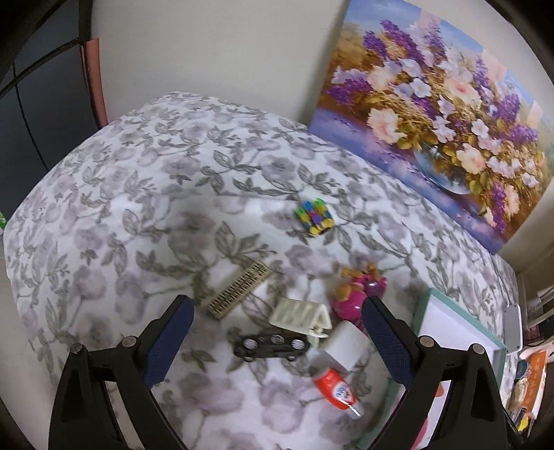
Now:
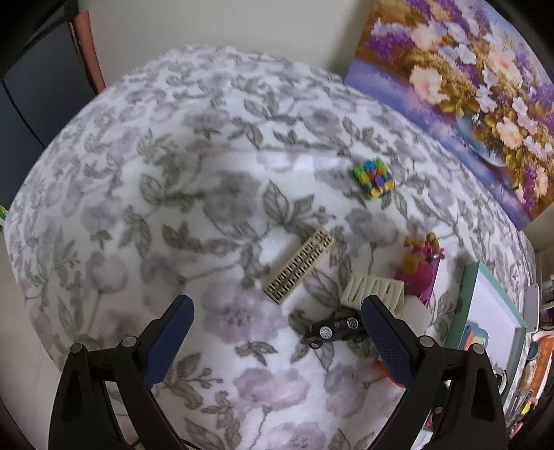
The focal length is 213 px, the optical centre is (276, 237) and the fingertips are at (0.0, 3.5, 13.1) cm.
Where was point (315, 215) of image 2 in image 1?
[257, 250]
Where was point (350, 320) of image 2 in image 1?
[275, 336]
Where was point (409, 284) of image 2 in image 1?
[342, 310]
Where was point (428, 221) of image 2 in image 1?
[374, 254]
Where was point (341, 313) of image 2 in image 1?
[269, 330]
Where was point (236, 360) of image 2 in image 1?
[182, 364]
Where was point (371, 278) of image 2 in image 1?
[297, 303]
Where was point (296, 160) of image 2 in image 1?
[247, 204]
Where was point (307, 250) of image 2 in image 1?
[244, 278]
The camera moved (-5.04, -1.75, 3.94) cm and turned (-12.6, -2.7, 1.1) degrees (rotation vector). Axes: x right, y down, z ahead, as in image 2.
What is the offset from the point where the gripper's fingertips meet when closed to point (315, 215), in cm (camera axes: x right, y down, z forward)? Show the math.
Same point in image 1: (257, 250)
Lens distortion: small
With the camera's turn undone = (257, 250) rotated by (12.6, 2.7, -1.1) degrees = (267, 203)
Parallax in x = 267 - 315 = -48 px
Pixels from centre = 267 - 276 = -9 px
Depth = (focal length * move right - pixels from centre * move ahead) / parallax = (213 * (-5.04) - (-9) * 3.94) / (-48) = (-1073.52 - (-35.46)) / (-48) = -1038.06 / (-48) = 21.6 cm
Right of the camera: about 4.1 cm
Down from the camera: about -2.3 cm
Offset = (right, down, depth) - fingertips = (4.1, -2.3, 21.6) - (0.0, 3.5, 13.1) = (4.1, -5.8, 8.5) cm
Between the fingers? no
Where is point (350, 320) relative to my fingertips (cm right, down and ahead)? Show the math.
Same point in image 1: (275, 336)
Lens distortion: too large to triangulate
Depth by eye: about 15.6 cm
Right of the camera: about 6.0 cm
Down from the camera: about 6.7 cm
Offset = (right, down, depth) - fingertips = (6.0, 6.7, 15.6) - (0.0, 3.5, 13.1) = (6.0, 3.2, 2.5) cm
Between the fingers? no
